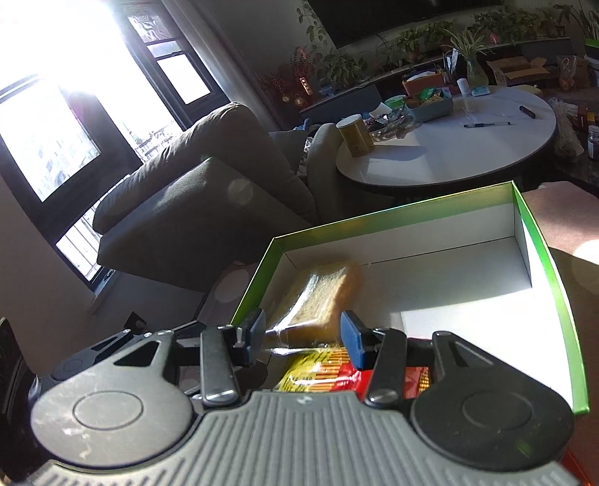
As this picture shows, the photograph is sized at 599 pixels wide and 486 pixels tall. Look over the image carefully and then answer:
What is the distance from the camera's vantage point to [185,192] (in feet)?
1.48

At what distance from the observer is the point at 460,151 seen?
57.2 centimetres

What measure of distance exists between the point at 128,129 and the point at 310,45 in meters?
1.59

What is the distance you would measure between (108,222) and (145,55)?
60.21 inches

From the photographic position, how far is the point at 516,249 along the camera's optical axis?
0.22 metres

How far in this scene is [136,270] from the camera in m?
0.71

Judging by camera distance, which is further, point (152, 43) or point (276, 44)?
point (276, 44)

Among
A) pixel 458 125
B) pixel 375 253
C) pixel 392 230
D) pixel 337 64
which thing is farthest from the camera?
pixel 337 64

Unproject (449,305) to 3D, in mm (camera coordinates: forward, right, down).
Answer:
(225, 135, 52)

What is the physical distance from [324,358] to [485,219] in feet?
0.66

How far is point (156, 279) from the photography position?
797 mm

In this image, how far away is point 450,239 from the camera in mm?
261

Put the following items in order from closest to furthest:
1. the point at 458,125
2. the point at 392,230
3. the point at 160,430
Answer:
1. the point at 160,430
2. the point at 392,230
3. the point at 458,125

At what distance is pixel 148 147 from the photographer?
1.40m

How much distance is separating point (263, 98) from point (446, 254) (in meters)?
2.25

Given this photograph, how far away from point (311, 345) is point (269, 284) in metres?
0.10

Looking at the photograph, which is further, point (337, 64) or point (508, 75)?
point (337, 64)

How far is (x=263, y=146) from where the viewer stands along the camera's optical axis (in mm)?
548

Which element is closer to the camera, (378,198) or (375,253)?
(375,253)

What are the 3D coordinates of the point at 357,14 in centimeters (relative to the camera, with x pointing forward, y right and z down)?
(159.9, 44.4, -187.2)

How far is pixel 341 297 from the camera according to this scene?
0.838ft

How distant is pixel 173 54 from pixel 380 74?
163.6 centimetres

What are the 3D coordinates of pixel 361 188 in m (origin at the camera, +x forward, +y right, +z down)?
(0.728, 0.161, -0.162)
